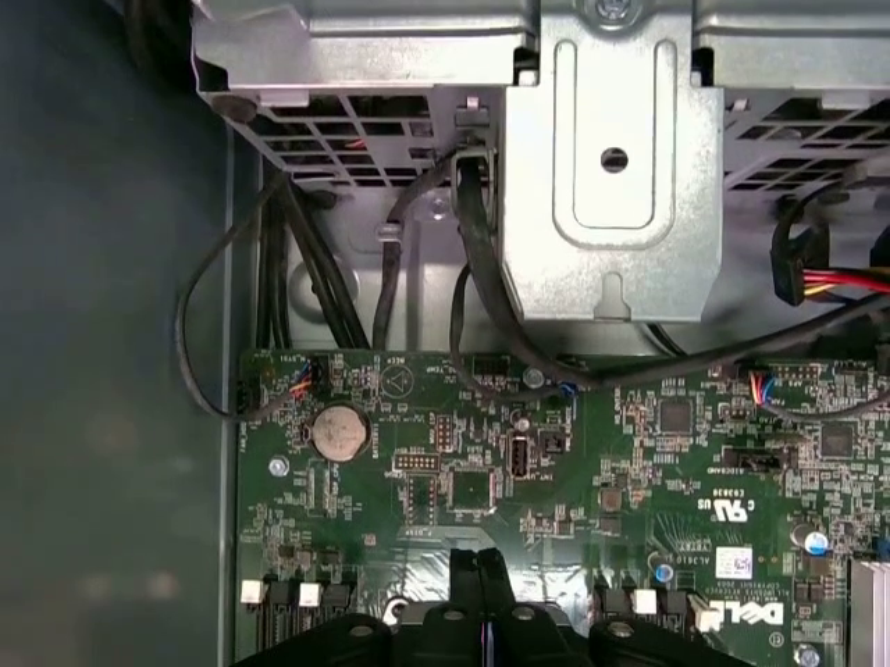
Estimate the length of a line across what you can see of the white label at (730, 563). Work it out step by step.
Actual size: about 1.3 cm
Endpoints: (715, 563), (751, 563)
Apparent size = 751 - 715 = 36 px
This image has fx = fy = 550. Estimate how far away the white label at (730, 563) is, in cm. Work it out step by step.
Depth = focal length * actual size / apparent size = 550 * 1.3 / 36 = 19.9 cm
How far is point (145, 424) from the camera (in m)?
0.153
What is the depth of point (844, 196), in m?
0.206
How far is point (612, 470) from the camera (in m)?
0.202
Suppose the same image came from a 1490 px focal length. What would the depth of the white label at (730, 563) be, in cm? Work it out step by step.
Depth = focal length * actual size / apparent size = 1490 * 1.3 / 36 = 53.8 cm
